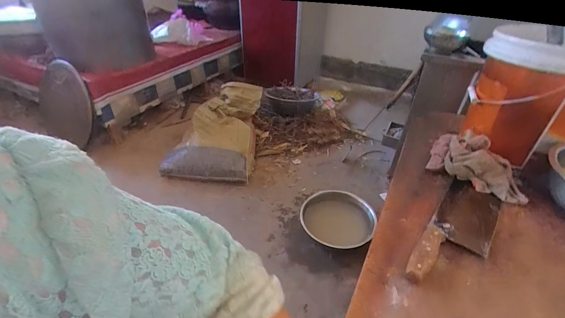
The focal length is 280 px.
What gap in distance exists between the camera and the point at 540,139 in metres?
0.570

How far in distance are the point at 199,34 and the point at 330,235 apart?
5.719ft

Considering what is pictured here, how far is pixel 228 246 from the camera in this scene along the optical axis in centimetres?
29.6

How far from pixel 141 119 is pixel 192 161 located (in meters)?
0.617

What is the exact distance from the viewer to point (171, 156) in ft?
4.766

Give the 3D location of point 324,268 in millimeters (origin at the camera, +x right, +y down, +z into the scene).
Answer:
(162, 422, 1078)

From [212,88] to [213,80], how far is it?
86 mm

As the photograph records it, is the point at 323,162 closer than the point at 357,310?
No

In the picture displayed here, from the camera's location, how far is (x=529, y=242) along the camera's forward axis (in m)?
0.466

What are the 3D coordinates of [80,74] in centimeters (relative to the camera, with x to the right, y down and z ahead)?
(-111.7, -47.1, 154.9)

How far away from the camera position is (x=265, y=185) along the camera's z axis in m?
1.400

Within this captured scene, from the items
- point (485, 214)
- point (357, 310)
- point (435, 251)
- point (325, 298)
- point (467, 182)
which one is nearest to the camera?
point (357, 310)

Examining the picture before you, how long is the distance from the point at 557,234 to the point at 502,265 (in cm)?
13.9

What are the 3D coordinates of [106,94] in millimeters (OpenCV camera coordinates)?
(-959, -352, 1526)

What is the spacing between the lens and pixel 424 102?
1177 millimetres

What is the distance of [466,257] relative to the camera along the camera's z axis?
0.448 m

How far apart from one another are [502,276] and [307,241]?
0.780 meters

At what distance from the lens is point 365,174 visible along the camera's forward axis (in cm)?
138.4

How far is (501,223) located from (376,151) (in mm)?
1017

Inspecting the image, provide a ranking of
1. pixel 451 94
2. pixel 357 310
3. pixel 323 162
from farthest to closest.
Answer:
pixel 323 162
pixel 451 94
pixel 357 310

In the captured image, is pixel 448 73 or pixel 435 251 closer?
pixel 435 251

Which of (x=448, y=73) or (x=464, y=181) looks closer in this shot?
(x=464, y=181)

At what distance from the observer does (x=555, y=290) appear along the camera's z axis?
40.6cm
